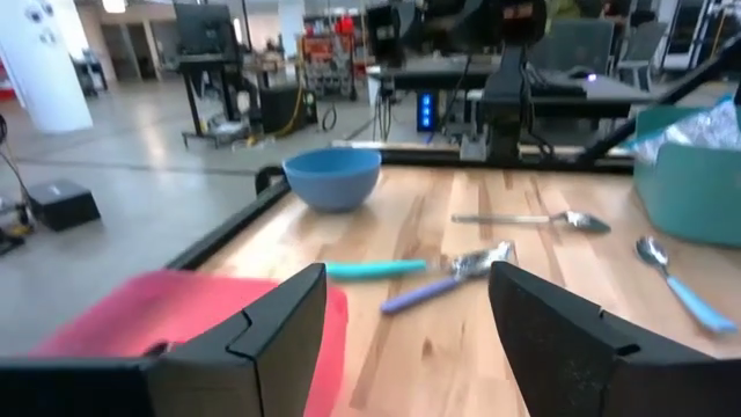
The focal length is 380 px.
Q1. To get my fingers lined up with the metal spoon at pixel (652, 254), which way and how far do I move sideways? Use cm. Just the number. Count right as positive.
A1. 29.6

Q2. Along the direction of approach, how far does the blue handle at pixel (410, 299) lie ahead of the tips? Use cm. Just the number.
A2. 21.6

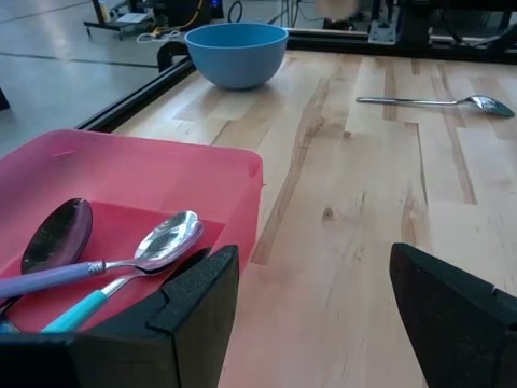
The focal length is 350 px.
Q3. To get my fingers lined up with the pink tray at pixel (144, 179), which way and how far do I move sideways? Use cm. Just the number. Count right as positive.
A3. -12.4

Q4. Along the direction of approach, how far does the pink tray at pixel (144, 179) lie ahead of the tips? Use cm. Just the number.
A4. 17.7

